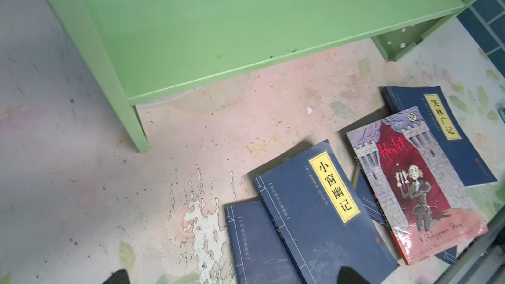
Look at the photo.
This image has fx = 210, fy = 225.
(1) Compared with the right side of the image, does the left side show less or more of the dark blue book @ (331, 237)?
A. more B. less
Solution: B. less
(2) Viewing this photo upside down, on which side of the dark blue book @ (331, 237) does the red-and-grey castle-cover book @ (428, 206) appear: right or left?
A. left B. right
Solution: A. left
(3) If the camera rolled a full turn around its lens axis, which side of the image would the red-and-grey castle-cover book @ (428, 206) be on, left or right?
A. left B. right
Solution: B. right
